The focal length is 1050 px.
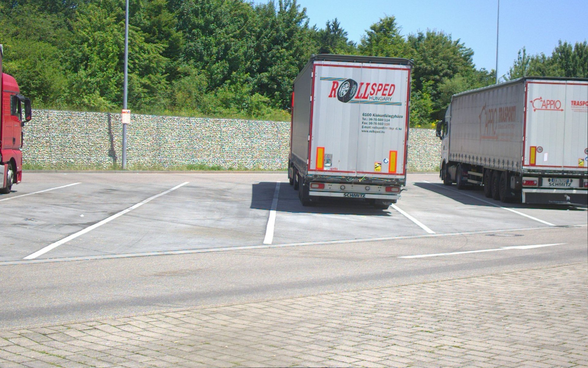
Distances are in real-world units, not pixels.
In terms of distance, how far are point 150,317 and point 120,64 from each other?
43437 millimetres

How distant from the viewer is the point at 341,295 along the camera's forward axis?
10.5m

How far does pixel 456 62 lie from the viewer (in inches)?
2795

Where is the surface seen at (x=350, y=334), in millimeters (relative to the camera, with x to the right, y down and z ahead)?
(462, 1215, 8332)

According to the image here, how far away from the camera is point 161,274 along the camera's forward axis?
45.0 ft

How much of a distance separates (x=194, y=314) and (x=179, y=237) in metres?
10.5

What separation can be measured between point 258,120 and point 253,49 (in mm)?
4957

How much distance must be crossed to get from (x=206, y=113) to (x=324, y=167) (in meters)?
26.7

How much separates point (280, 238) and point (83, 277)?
721 centimetres

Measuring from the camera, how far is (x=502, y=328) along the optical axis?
29.2ft

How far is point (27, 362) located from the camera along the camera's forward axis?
7030mm

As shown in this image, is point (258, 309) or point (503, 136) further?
point (503, 136)

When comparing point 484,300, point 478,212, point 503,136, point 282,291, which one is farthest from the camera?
point 503,136

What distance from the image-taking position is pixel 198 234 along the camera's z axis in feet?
66.1

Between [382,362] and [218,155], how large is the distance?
149 ft

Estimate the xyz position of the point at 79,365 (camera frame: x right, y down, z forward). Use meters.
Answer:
(-1.41, 1.22, 6.97)

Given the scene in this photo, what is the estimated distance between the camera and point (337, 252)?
17.4m

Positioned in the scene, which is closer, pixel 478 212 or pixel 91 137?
pixel 478 212

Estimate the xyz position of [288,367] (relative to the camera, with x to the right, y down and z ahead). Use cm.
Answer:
(-3, 126, 711)

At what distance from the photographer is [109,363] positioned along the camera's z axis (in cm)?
709

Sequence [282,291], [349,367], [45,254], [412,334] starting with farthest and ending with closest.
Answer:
1. [45,254]
2. [282,291]
3. [412,334]
4. [349,367]

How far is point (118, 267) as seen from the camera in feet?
47.5

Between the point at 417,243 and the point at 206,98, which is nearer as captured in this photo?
the point at 417,243
